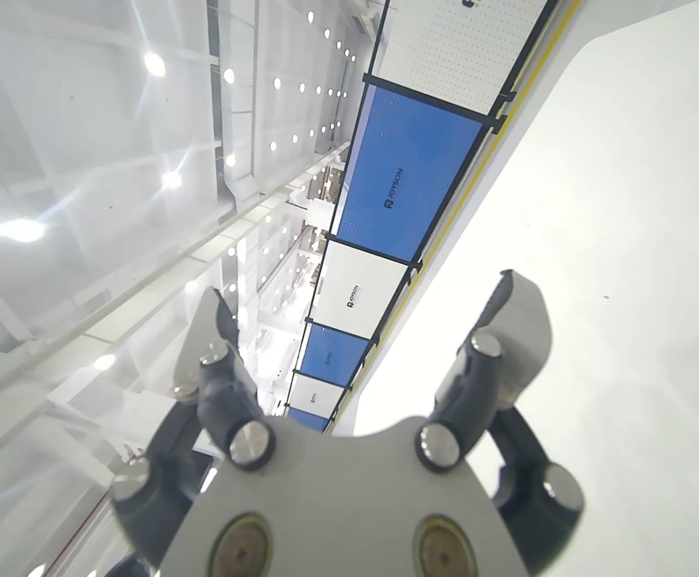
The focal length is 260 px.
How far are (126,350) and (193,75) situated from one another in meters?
6.946

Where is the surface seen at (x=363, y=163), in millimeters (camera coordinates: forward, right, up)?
(2206, 99, 1023)

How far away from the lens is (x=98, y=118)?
4622 mm

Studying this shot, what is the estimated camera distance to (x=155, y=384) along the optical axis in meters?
7.085

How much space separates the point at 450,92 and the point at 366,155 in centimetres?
76.7

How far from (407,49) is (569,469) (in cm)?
206.2

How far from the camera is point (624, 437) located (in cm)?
15.1

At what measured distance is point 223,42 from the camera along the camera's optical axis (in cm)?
623.4

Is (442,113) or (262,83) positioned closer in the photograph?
(442,113)

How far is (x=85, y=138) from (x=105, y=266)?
2734mm

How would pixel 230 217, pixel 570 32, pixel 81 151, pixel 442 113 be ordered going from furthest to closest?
pixel 230 217 → pixel 81 151 → pixel 442 113 → pixel 570 32

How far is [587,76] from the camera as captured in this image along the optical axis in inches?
10.68

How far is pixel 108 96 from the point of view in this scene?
15.242 feet

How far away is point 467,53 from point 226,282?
924.7 cm

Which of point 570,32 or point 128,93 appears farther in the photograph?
point 128,93

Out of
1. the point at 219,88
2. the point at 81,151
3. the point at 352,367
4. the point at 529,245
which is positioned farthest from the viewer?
the point at 219,88

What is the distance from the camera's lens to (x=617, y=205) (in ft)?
0.649

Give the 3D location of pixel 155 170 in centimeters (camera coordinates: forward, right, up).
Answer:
(597.7, -489.3, 264.0)

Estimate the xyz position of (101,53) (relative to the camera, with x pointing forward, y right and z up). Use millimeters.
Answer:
(4314, -4555, 4046)

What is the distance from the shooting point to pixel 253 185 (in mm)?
9373

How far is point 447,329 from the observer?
406mm

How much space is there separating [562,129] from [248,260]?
31.960ft
